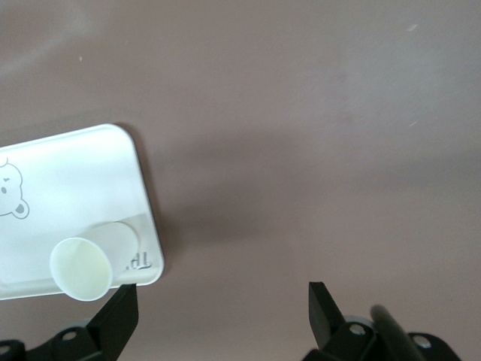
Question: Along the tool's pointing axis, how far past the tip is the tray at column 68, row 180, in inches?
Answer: 9.4

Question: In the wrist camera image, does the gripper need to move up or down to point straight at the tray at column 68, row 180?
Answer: up

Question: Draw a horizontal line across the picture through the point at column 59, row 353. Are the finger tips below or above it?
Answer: above

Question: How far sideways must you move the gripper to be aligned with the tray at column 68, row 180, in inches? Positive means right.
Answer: -8.9

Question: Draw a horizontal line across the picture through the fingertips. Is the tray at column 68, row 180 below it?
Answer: no

